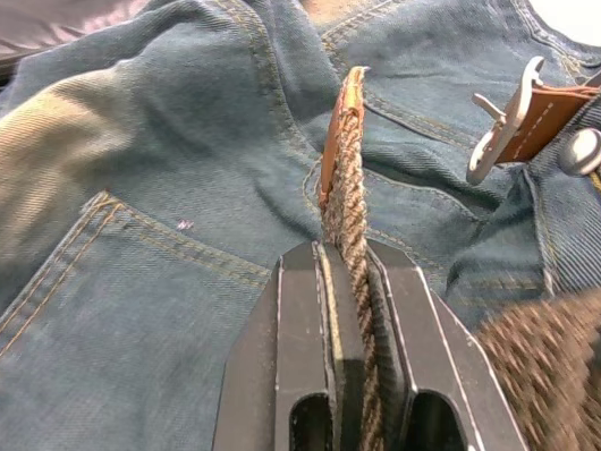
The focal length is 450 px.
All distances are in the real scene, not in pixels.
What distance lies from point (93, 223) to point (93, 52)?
75 millimetres

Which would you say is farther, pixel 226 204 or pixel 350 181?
pixel 226 204

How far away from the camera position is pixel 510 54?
0.28m

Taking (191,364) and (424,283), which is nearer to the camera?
(424,283)

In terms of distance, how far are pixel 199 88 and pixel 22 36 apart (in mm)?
269

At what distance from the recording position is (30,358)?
0.17 m

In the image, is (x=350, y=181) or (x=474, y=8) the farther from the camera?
(x=474, y=8)

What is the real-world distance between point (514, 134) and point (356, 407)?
0.11 m

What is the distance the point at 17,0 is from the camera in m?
0.38

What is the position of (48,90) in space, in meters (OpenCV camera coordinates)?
(-0.098, -0.052, 0.177)

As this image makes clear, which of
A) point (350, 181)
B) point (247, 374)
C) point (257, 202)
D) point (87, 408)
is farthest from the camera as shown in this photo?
point (257, 202)

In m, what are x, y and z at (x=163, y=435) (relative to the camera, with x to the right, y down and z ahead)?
(-0.046, 0.071, 0.149)

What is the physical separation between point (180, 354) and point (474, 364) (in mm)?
133

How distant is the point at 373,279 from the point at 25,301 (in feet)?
0.51

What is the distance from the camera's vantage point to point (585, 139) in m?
0.13

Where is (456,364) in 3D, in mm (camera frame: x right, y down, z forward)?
(22, 19, 60)

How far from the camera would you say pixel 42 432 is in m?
0.15

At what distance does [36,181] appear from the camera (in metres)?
0.17

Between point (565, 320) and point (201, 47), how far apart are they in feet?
0.54

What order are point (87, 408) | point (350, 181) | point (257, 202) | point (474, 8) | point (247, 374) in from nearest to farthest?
1. point (247, 374)
2. point (350, 181)
3. point (87, 408)
4. point (257, 202)
5. point (474, 8)

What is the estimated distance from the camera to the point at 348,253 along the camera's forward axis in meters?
0.08

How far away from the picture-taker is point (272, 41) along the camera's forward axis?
198 mm

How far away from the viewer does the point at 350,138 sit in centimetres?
9.5
